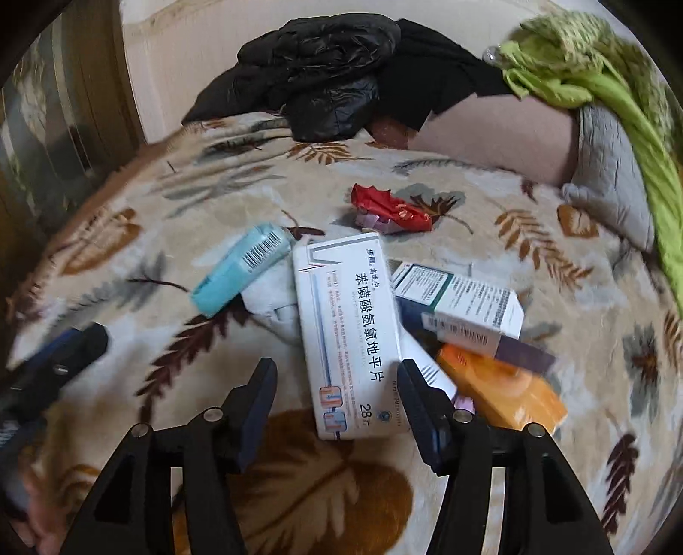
The real-world distance between the spot at (292, 508) and the spot at (404, 199) is approximately 12.5 in.
From the lens, the spot at (426, 241) is about 9.7 in away.
Between the spot at (167, 421) and the spot at (426, 241), the distance is 10.4 in.
